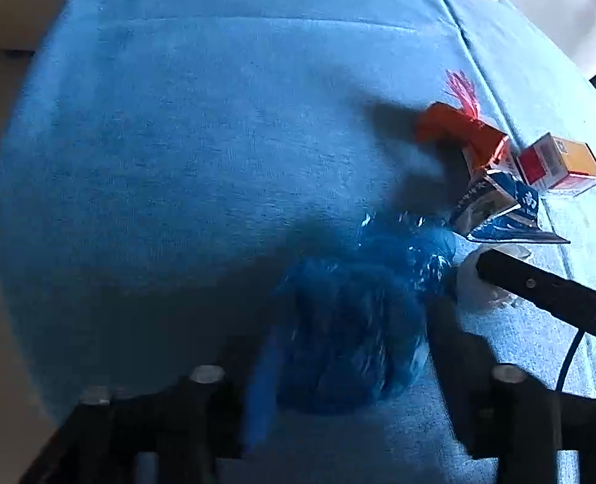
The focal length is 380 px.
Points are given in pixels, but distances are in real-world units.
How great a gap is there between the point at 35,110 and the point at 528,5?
886mm

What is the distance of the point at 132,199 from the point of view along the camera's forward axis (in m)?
0.208

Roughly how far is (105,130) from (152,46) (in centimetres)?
8.4

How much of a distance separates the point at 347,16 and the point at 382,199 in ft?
0.714

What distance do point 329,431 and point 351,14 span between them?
0.372m

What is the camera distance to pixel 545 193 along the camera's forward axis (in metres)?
0.294

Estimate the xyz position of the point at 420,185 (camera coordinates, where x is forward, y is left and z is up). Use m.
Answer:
(0.265, -0.089, 0.041)

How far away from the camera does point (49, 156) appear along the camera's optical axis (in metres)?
0.202

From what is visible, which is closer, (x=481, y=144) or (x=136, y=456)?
(x=136, y=456)

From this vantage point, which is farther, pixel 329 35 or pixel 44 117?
pixel 329 35

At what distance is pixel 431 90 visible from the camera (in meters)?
0.323

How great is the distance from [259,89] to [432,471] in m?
0.282

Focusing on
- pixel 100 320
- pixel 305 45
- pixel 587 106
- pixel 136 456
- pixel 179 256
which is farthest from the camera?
pixel 587 106

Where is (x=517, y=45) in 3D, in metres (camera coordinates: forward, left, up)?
(0.460, -0.336, 0.305)

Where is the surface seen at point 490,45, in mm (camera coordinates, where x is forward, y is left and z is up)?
(420, -259, 269)

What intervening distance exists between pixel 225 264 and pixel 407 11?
0.377m

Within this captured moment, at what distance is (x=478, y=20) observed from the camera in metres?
0.445

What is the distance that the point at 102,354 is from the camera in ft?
0.553

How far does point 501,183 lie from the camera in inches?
9.70

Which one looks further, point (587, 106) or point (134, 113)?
point (587, 106)

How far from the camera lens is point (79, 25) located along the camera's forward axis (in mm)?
233

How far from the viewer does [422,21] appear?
0.384 metres

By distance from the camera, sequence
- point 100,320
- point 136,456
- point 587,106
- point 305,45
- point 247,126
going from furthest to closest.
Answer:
point 587,106, point 305,45, point 247,126, point 100,320, point 136,456
